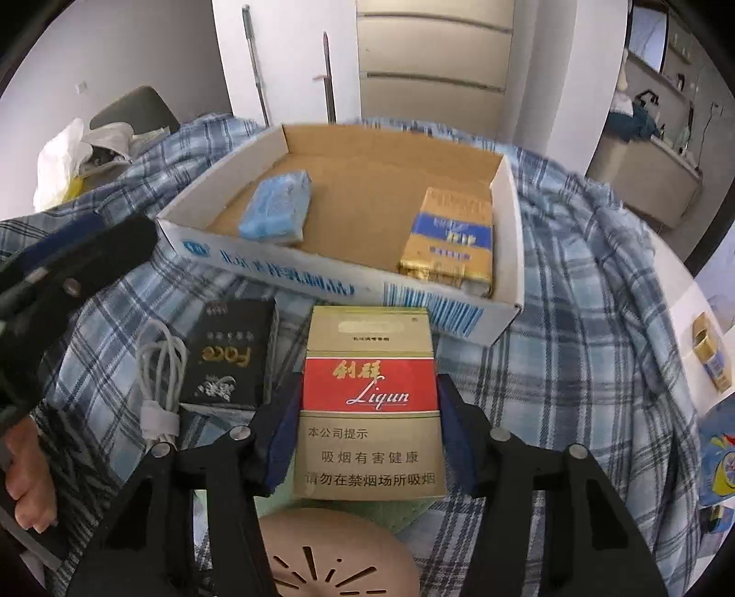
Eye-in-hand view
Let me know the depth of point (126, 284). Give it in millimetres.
Maybe 174 mm.

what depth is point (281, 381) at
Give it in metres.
About 0.141 m.

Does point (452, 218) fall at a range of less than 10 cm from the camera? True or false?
false

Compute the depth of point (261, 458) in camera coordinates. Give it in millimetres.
The camera is 67 mm from point (261, 458).

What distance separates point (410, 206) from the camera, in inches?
The depth is 8.6 in.

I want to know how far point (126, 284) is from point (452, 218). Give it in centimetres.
Somewhere around 26.6 cm.

